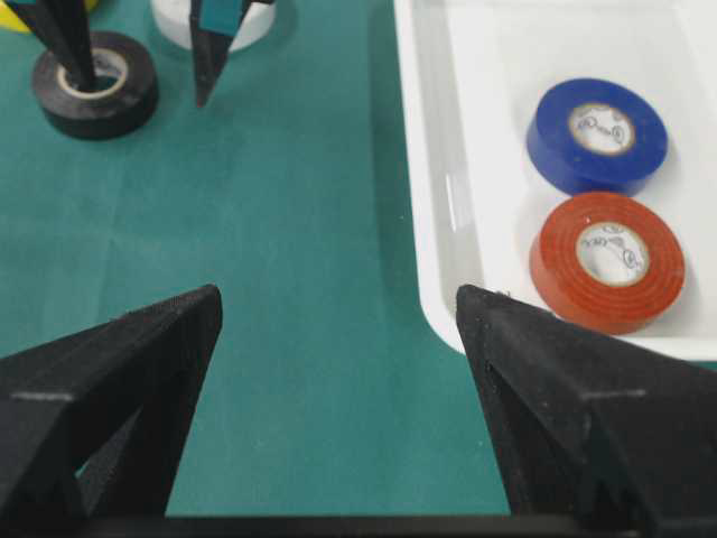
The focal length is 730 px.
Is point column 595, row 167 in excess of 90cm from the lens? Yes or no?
no
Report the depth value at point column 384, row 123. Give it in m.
0.416m
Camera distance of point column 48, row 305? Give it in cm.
34.5cm
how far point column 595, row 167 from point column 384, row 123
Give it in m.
0.118m
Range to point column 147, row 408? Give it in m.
0.128m
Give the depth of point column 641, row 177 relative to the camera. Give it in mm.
385mm
